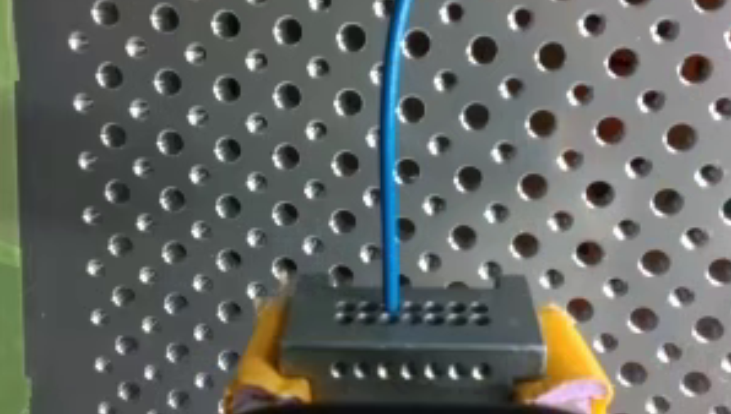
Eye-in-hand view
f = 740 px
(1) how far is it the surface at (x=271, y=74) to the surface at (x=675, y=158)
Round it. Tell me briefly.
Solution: Estimated: 13cm.
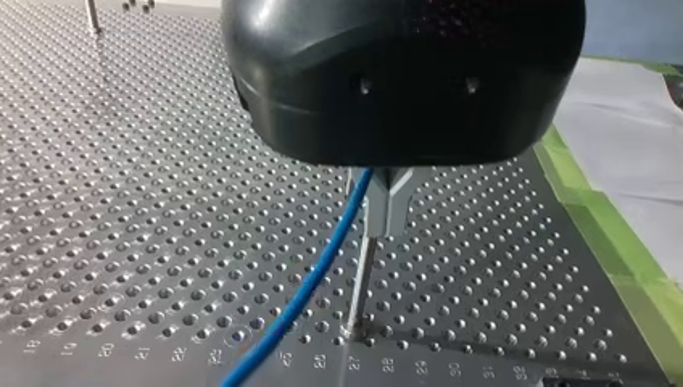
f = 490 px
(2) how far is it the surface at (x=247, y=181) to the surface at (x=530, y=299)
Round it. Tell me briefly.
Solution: Estimated: 24cm.
